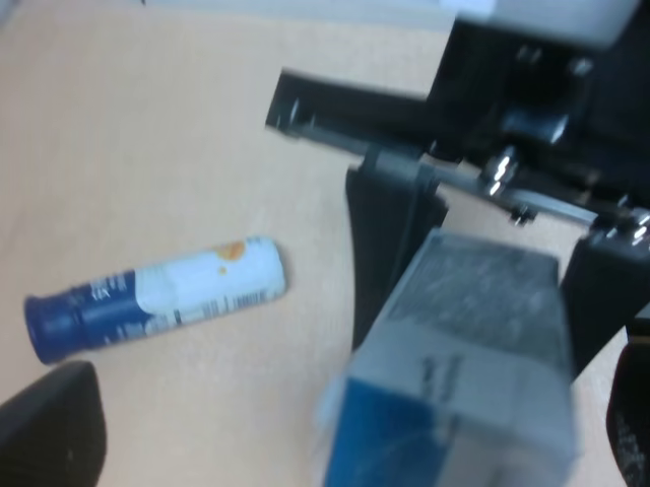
From the camera, how far is the spot at <179, 83> in mm? Number only.
614
Is the spot at <160, 311> less than 200 mm away from where the picture was taken?
no
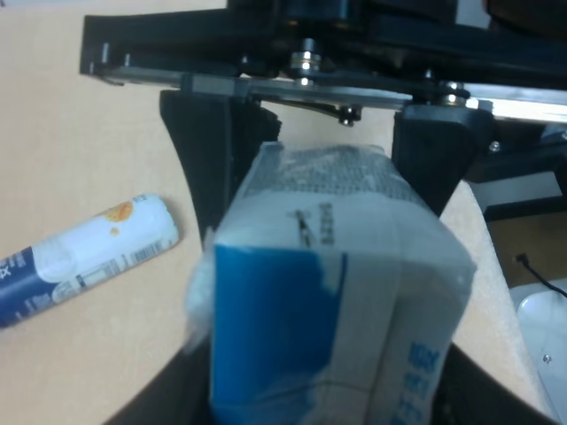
From the camera, how far is the spot at <143, 379> in mm? Number only.
388
Is the spot at <182, 297> less than 190 mm away from where the picture was taken?
no
